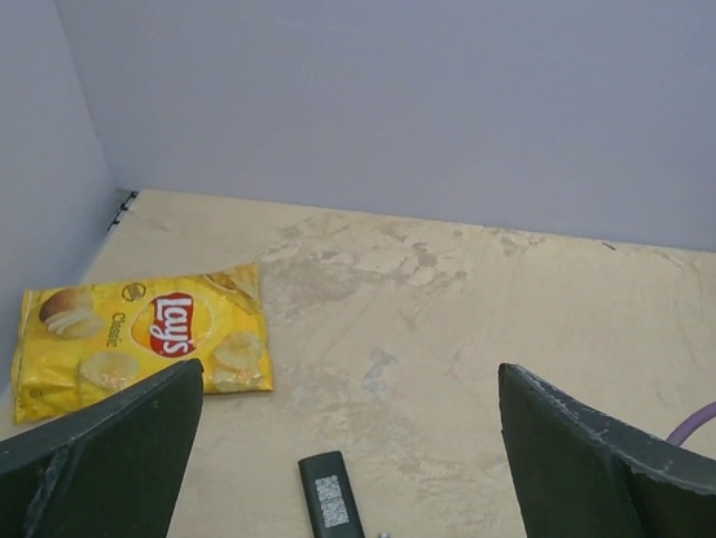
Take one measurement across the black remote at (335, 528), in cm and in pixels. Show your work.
Physical size ≈ 3.8 cm
Endpoints: (313, 534), (360, 523)
Apparent size = √((360 − 313)² + (534 − 523)²) = 48 px
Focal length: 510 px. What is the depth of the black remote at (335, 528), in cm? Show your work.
Distance = focal length × physical size ÷ apparent size = 510 × 3.8 ÷ 48 = 40.4 cm
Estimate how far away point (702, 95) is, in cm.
57.7
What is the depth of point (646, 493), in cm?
6.8
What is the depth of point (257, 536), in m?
0.408
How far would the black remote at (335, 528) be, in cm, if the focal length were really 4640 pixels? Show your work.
Distance = focal length × physical size ÷ apparent size = 4640 × 3.8 ÷ 48 = 367.3 cm
